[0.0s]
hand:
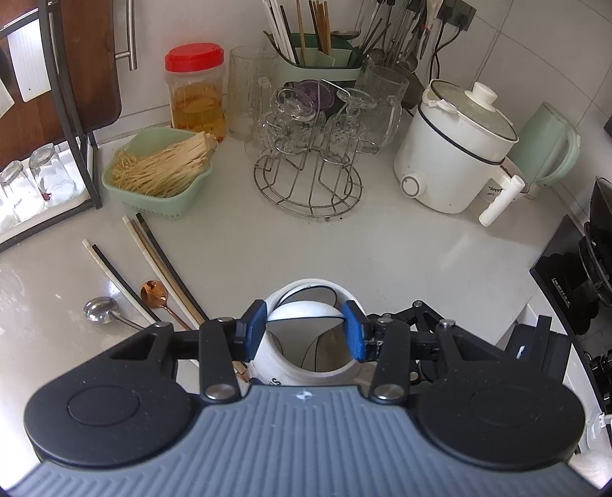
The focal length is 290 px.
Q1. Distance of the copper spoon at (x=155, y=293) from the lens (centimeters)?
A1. 27.8 centimeters

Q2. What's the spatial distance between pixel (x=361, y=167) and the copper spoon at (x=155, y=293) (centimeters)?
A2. 38.5 centimeters

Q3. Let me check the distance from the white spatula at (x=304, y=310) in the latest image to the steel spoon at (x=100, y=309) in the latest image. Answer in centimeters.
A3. 25.3 centimeters

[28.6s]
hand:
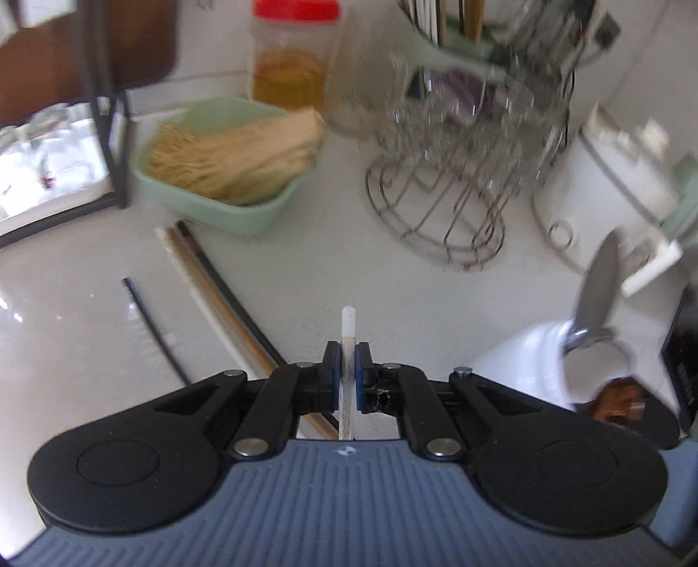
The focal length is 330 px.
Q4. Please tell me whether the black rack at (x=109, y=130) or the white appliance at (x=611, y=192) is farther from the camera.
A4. The white appliance

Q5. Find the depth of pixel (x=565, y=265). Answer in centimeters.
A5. 36.2 centimeters

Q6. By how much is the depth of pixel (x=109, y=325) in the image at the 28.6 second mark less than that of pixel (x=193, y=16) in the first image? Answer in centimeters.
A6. 13.1 centimeters

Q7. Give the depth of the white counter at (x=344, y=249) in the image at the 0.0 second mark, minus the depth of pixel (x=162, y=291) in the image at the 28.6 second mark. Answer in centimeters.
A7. 15.4 centimeters

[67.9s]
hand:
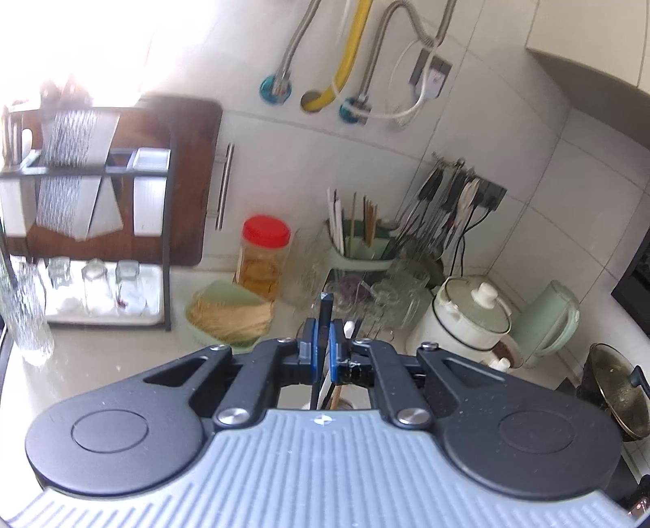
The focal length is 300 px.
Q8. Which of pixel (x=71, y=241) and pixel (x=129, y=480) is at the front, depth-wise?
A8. Pixel (x=129, y=480)

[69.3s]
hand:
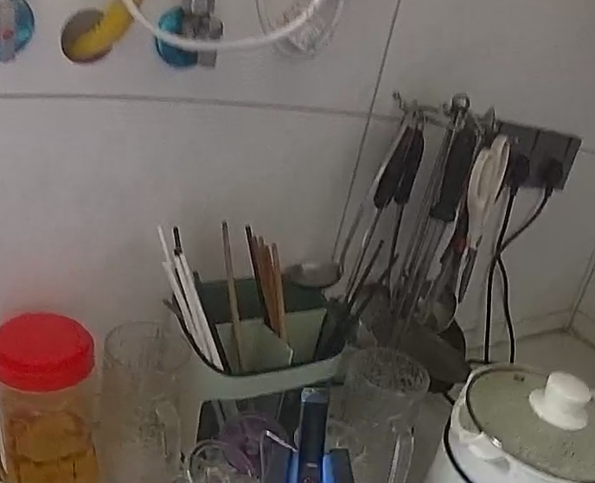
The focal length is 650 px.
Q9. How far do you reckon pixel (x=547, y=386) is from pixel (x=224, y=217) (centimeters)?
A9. 34.1 centimeters

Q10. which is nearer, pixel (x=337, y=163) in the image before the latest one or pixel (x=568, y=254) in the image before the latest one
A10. Pixel (x=337, y=163) in the image before the latest one

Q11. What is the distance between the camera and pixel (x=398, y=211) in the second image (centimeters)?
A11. 32.7 centimeters

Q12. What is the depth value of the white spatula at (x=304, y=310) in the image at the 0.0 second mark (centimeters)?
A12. 15.3 centimeters

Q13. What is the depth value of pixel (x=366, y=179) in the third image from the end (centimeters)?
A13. 34.1 centimeters

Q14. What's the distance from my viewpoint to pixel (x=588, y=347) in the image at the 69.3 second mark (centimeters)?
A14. 111.4 centimeters

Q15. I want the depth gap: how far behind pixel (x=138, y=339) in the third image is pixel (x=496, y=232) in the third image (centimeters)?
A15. 55.7 centimeters

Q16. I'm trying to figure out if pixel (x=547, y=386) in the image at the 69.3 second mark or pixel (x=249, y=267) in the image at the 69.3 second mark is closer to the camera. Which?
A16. Pixel (x=547, y=386) in the image at the 69.3 second mark

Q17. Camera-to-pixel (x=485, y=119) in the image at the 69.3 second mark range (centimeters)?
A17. 65.6 centimeters

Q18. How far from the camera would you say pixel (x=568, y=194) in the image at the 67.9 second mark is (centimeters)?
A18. 82.5 centimeters

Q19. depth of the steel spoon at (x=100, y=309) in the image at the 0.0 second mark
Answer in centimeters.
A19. 25.5 centimeters

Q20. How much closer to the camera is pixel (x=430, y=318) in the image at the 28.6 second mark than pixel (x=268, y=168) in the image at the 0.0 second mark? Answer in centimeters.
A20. 17.1 centimeters

